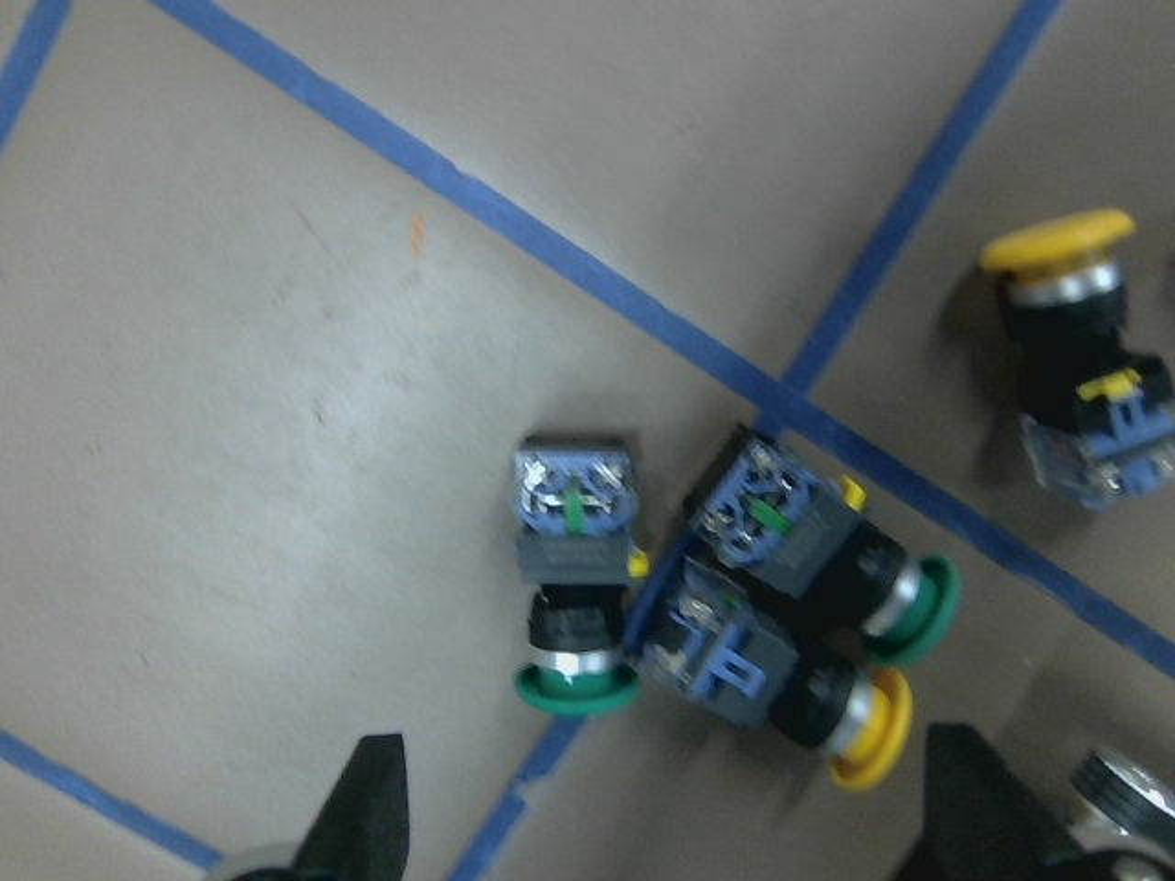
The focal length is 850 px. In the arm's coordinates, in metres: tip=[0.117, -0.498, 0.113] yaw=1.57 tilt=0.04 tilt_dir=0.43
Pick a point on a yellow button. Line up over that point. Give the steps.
Yellow button: pixel (1058, 246)
Going straight down, the gripper lands at: (631, 592)
Gap right in the picture ≈ 0.115 m
Gap up in the picture ≈ 0.097 m
Picture right, in the arm's axes = (cos(yaw), sin(yaw)) = (cos(1.57), sin(1.57)) = (0.001, 1.000)
Picture up, in the arm's axes = (-sin(yaw), cos(yaw)) = (-1.000, 0.001)
Move = gap right × picture right + gap up × picture up = 0.115 × (0.001, 1.000) + 0.097 × (-1.000, 0.001) = (-0.097, 0.115) m
Target = tip + move = (0.117, -0.498) + (-0.097, 0.115) = (0.020, -0.383) m
Length of the move = √((-0.097)² + 0.115²) = 0.150 m
Lined up before moving (within 0.02 m)? 0.150 ≥ 0.02, so no
